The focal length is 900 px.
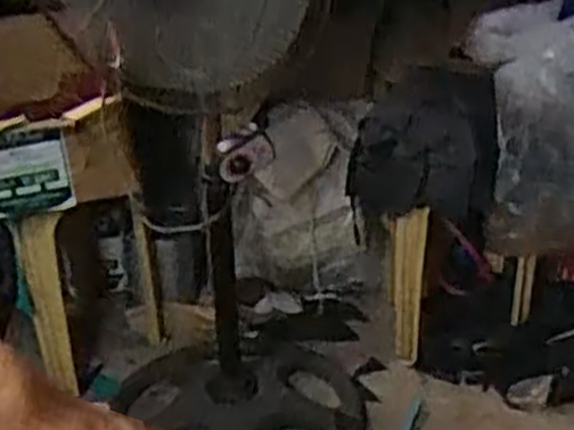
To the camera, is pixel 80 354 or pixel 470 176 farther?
pixel 80 354

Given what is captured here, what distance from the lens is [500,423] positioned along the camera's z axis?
1592mm

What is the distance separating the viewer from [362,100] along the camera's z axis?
6.288 feet

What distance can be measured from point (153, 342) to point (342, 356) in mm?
410

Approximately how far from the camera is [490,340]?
1.767 meters

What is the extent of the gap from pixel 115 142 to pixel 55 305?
41.3 centimetres

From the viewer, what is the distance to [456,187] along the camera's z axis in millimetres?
1686

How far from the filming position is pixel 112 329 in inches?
75.55

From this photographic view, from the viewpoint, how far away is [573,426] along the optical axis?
1.564m

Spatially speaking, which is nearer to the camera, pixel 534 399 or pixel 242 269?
pixel 534 399

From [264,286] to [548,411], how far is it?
70.6 centimetres

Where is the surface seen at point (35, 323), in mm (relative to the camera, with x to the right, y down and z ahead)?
(-486, 212, 1770)

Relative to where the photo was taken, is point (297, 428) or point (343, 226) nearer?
point (297, 428)

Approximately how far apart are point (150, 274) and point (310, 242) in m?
0.356

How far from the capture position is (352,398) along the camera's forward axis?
1718mm

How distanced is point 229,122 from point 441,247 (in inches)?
23.90

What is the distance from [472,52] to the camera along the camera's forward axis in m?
1.693

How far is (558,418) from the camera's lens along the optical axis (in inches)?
62.48

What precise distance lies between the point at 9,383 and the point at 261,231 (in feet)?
5.630

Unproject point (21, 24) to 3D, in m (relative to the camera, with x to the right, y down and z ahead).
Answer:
(-0.541, -0.389, 1.879)

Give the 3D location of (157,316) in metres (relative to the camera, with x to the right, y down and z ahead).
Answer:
(-0.277, 0.220, 1.946)
